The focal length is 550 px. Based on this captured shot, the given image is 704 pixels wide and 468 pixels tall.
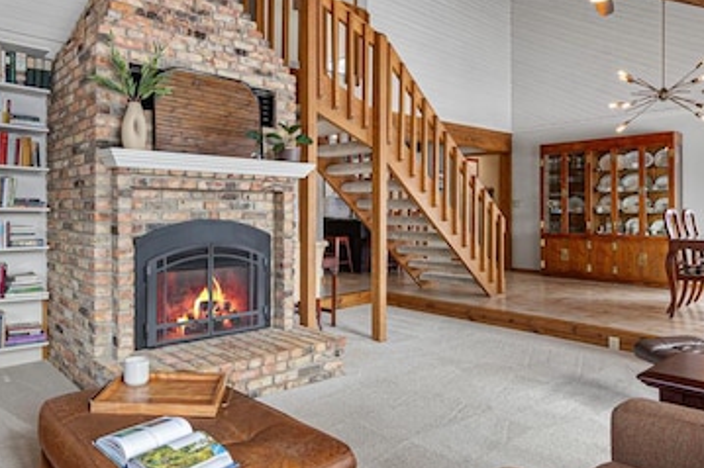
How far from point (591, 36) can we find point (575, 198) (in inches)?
93.4

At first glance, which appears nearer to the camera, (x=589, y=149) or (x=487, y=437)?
(x=487, y=437)

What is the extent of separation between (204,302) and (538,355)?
2659 mm

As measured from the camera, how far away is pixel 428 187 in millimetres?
5734

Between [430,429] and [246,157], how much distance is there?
210 cm

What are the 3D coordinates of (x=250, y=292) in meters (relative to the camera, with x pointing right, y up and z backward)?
(-0.77, -0.43, -3.97)

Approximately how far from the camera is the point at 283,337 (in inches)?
150

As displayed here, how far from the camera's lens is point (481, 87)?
8814mm

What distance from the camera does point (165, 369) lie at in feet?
9.90

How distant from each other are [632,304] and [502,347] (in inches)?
88.2

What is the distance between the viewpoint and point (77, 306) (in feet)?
11.2

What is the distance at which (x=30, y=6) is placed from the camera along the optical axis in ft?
10.9

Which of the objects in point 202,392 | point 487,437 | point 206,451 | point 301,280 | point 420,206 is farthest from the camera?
point 420,206

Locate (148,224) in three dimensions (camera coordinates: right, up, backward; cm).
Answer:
(-133, 6, -336)

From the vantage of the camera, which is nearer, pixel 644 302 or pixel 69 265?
pixel 69 265

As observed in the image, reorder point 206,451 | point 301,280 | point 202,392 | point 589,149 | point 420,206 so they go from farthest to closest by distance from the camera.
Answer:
point 589,149 > point 420,206 > point 301,280 > point 202,392 > point 206,451

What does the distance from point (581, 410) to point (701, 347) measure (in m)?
0.69

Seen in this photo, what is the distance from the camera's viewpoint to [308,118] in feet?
14.8

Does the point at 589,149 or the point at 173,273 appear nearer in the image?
the point at 173,273

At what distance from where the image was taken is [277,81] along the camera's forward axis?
13.6 feet

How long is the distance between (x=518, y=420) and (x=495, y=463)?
618mm

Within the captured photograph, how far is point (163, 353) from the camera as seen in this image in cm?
331

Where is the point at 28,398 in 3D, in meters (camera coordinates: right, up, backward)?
(-1.96, -1.00, -3.08)
